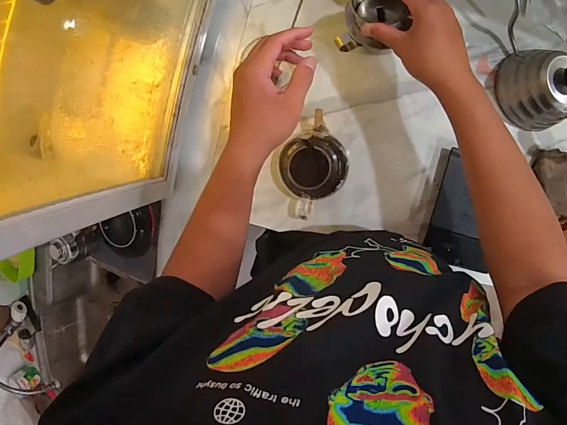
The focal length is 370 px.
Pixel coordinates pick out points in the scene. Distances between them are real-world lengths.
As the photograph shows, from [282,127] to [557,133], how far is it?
1.566 ft

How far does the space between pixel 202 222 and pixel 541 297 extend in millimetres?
357

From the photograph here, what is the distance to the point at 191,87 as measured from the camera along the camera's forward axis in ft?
1.901

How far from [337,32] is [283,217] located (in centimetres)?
32.0

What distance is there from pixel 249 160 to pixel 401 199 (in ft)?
0.956

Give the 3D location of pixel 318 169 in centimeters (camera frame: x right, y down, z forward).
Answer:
(5.4, -6.6, 57.1)

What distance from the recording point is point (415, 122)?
54.4 cm

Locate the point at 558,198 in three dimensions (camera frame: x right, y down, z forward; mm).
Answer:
(433, -21, 463)

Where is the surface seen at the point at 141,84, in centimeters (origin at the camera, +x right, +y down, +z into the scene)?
(-19.3, -17.0, 44.9)

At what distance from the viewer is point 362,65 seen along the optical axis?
537 mm

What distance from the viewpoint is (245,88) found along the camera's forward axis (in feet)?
1.188

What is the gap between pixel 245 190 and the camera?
0.396 m

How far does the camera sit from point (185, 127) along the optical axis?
1.976ft

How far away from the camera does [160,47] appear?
0.462m

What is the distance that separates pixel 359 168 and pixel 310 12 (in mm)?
271

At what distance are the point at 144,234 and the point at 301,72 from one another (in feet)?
1.440

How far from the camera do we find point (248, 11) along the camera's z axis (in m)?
0.556

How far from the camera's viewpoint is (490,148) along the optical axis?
1.035 feet
